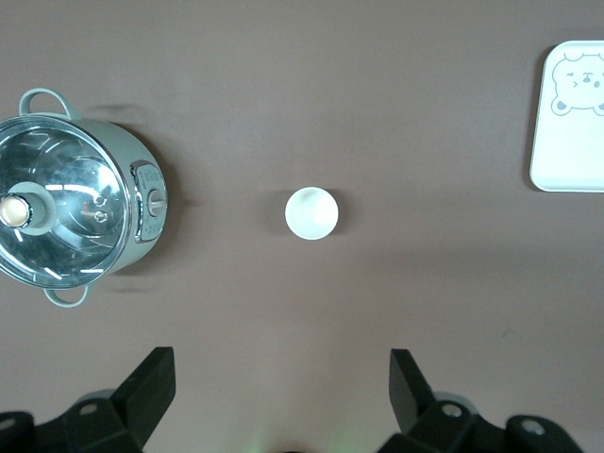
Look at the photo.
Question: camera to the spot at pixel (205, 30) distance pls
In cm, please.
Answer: 57.1 cm

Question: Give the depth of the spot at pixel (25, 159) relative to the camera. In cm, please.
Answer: 53.6 cm

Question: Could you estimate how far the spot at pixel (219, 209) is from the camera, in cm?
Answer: 62.6 cm

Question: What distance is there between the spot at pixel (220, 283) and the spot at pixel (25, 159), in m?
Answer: 0.349 m

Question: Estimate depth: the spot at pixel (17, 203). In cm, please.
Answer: 44.5 cm

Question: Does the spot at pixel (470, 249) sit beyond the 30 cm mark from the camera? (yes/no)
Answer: Yes

